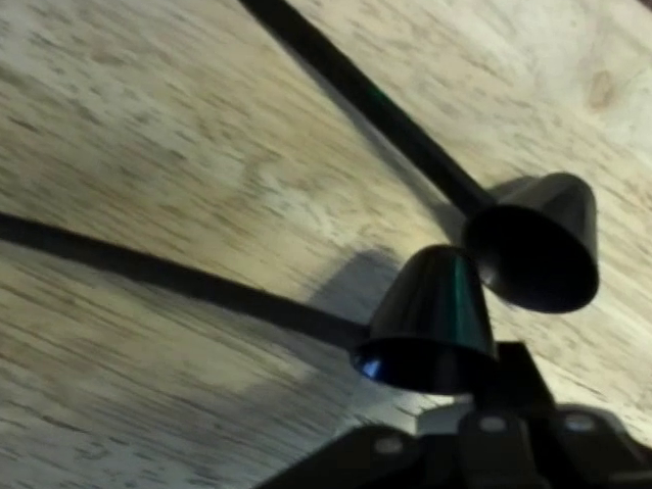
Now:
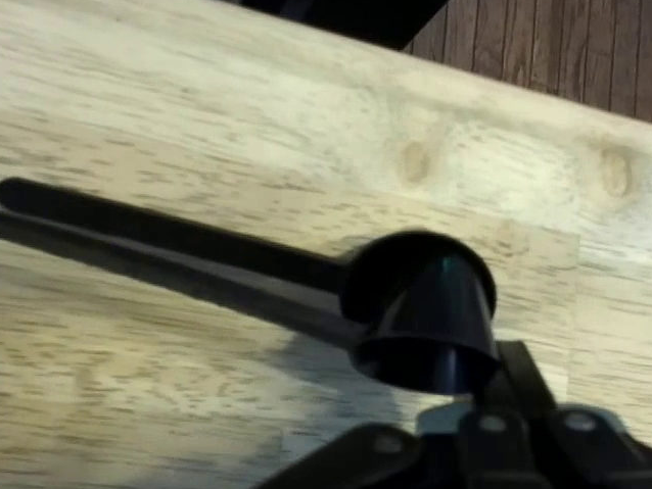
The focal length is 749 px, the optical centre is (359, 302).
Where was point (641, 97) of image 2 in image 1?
out of view
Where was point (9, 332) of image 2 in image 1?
[201, 101]
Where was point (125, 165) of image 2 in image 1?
out of view
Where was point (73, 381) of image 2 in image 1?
[240, 167]
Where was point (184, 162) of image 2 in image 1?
[401, 8]
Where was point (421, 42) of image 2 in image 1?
hidden
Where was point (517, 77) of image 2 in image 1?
hidden
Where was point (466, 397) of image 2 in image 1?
on the gripper
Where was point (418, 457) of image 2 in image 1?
on the gripper
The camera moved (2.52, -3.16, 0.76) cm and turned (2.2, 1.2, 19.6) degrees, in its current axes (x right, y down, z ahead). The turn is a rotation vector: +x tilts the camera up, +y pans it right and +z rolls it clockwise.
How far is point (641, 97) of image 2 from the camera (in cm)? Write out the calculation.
Same point in image 1: out of view, so can't triangulate
Estimated depth ≈ 141.8 cm
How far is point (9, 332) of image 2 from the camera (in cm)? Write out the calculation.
Same point in image 1: (201, 101)
Lens distortion: small
Corrected for the turn = (201, 101) rotated by (-2.2, -1.2, -19.6) degrees = (133, 197)
Parallax in y = 197 - 332 = -135 px
Pixels from centre = 197 - 302 = -105 px
Depth = (focal length · move down - pixels from centre · move ahead) / parallax = (749 · (-3.16) - (-105) · 0.76) / (-135) = (-2366.84 - (-79.8)) / (-135) = -2287.04 / (-135) = 16.9 cm
